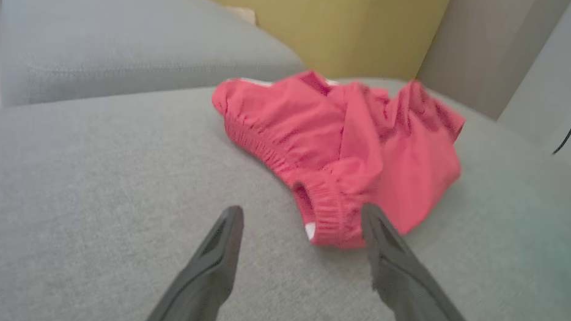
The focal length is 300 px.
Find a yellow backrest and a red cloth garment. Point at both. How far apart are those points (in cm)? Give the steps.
Yellow backrest: at (353, 7), depth ≈ 62.8 cm
Red cloth garment: at (353, 145), depth ≈ 21.6 cm
Gap in the image plane ≈ 36.1 cm
Depth gap = 62.8 - 21.6 = 41.2 cm
Total distance = sqrt(gap in the image plane^2 + depth gap^2) = sqrt(36.1^2 + 41.2^2) = 54.8 cm
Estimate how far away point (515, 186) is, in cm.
32.9
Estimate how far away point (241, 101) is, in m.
0.252
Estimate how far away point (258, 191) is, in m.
0.218
